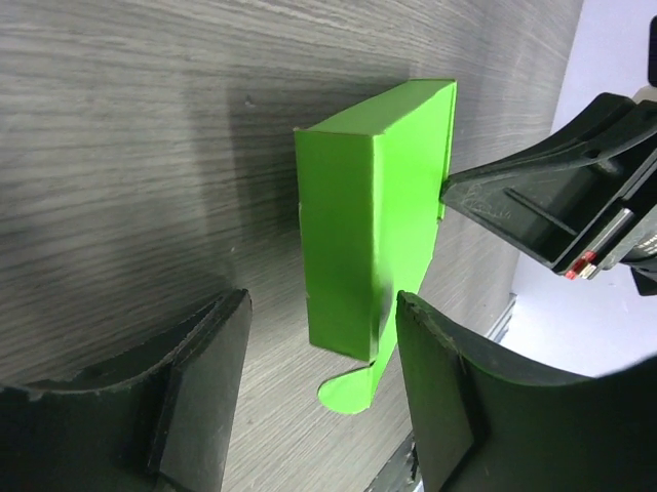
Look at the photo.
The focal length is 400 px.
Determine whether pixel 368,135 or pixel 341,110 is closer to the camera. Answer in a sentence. Pixel 368,135 is nearer.
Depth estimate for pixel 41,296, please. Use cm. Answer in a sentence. It's 9.8 centimetres away.
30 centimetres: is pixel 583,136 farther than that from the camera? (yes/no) No.
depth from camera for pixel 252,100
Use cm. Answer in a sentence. It's about 13.4 centimetres away.
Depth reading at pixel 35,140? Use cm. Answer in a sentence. It's about 8.8 centimetres away.
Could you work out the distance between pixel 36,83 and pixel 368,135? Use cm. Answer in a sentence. That's roughly 7.7 centimetres.
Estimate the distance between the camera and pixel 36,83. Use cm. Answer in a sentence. I'd estimate 8.6 centimetres.
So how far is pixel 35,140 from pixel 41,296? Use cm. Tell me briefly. Approximately 3.7 centimetres.
